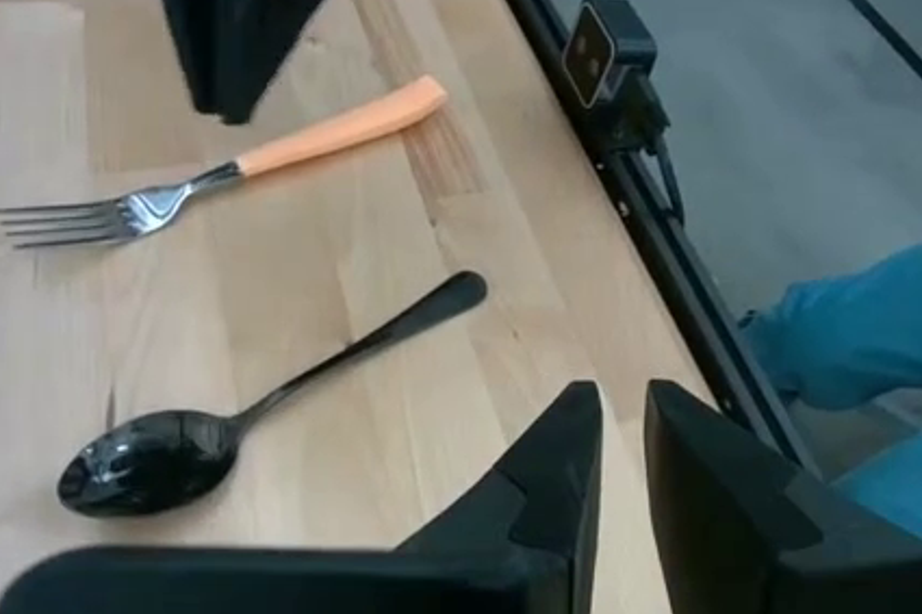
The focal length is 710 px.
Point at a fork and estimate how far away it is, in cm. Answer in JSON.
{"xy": [118, 220], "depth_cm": 30.5}
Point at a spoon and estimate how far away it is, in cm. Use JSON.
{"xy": [161, 461], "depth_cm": 23.7}
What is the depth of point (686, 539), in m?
0.08
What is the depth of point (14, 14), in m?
0.36
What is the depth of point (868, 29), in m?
2.11
